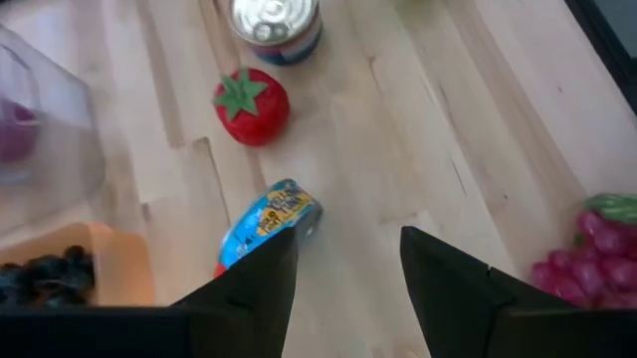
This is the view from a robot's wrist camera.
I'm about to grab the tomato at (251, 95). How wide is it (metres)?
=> approximately 0.058 metres
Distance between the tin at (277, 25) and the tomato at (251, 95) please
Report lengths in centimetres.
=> approximately 8.0 centimetres
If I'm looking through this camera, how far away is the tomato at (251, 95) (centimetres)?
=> approximately 26.1 centimetres
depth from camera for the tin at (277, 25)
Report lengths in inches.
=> approximately 11.5 inches
